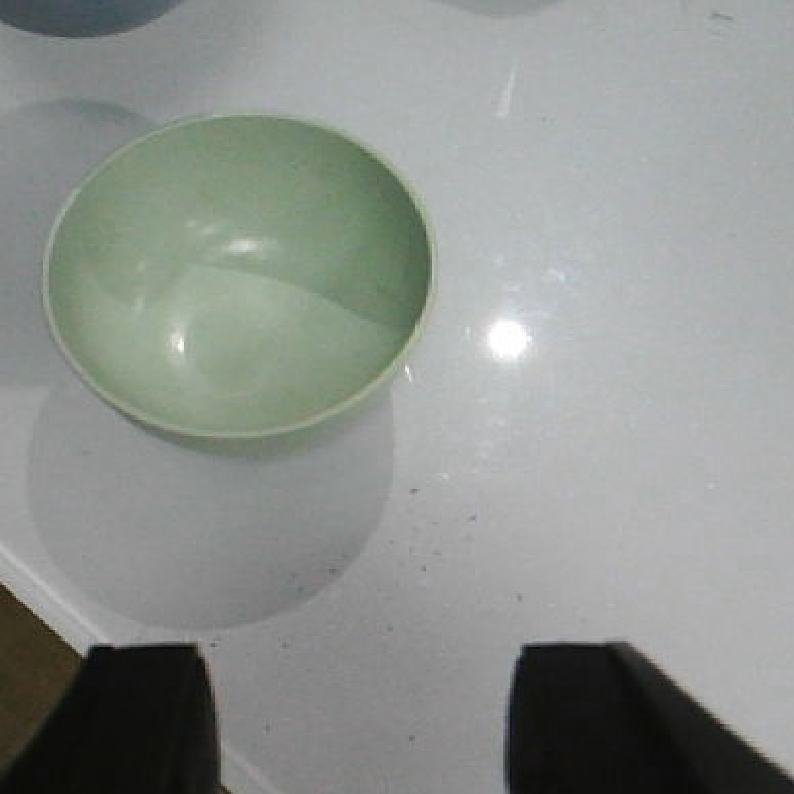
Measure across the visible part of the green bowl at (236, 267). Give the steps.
Real size ≈ 12.9 cm
Opposite edges: (43, 276), (430, 276)
Apparent size = 430 − 43 = 387 px
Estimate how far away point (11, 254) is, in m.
0.41
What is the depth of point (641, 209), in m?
0.43
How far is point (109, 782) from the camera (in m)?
0.09
